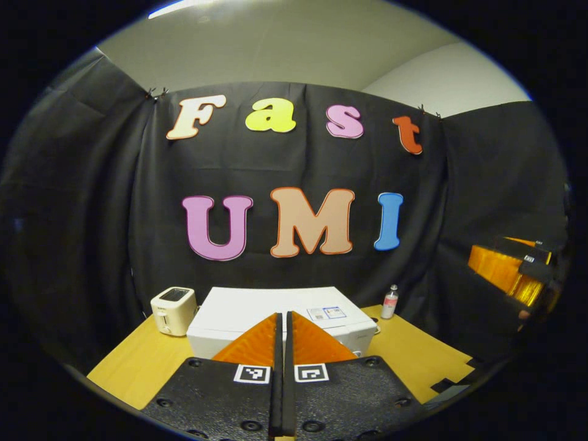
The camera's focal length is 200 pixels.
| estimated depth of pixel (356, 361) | 6.7 cm |
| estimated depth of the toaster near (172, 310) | 50.4 cm |
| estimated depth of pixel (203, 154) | 78.6 cm |
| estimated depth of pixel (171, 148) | 74.9 cm |
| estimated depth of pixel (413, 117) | 97.6 cm |
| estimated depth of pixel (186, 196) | 77.5 cm |
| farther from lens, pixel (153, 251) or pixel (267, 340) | pixel (153, 251) |
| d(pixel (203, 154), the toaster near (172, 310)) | 75.2 cm |
